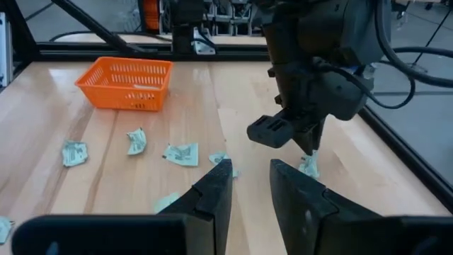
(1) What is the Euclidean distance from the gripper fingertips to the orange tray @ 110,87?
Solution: Close to 14.4 in.
